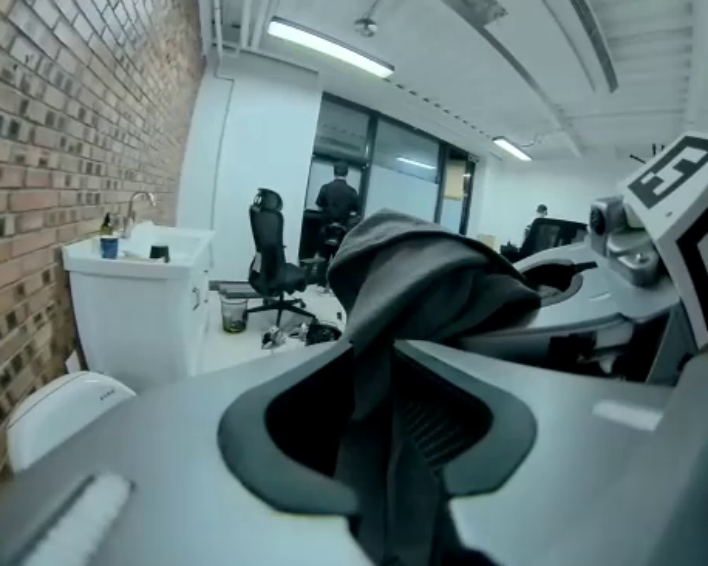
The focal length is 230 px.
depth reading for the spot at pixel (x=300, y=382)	7.8 cm
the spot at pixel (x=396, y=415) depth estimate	10.9 cm
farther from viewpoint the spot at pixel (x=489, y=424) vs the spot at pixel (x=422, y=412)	The spot at pixel (x=422, y=412)
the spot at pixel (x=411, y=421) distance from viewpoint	9.9 cm
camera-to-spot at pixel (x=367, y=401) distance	12.6 cm
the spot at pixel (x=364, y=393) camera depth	12.6 cm
